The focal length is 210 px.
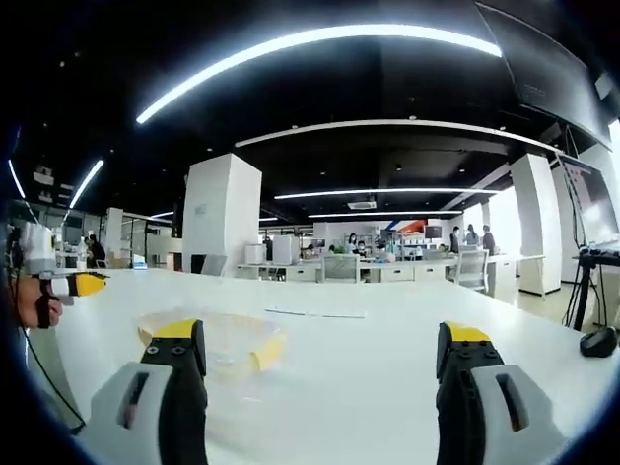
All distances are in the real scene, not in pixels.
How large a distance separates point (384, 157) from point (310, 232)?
122.41 inches

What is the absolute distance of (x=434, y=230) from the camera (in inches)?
191.77

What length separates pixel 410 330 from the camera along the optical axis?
382mm

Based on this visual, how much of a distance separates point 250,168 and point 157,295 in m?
3.567

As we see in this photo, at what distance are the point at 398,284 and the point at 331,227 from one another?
511.0cm

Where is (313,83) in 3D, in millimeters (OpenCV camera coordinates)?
(22, -1840, 2077)

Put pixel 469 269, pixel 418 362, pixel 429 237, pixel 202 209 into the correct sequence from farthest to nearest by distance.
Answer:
pixel 429 237 → pixel 202 209 → pixel 469 269 → pixel 418 362

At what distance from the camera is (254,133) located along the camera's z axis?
9.949ft

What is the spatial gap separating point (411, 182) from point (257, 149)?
145.66 inches

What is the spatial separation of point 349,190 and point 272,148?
7.866 ft

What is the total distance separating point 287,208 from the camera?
19.497 ft

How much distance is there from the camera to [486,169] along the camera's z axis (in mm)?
3493

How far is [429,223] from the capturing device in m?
5.800

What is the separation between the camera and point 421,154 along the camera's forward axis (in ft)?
11.191

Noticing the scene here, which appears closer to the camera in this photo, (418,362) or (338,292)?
(418,362)

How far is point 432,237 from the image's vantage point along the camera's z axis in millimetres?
4861

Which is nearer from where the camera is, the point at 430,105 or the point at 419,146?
the point at 430,105

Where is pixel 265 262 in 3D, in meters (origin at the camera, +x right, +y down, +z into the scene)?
(-0.667, 0.449, 3.051)

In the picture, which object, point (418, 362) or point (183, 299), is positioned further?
point (183, 299)

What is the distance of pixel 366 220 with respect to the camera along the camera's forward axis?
5.912 m

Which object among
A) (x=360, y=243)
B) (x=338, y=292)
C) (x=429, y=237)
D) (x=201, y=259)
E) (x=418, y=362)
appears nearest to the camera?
(x=418, y=362)

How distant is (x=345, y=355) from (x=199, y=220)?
3552 mm

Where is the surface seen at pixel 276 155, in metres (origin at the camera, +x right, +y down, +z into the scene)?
(-0.643, -1.460, 3.705)
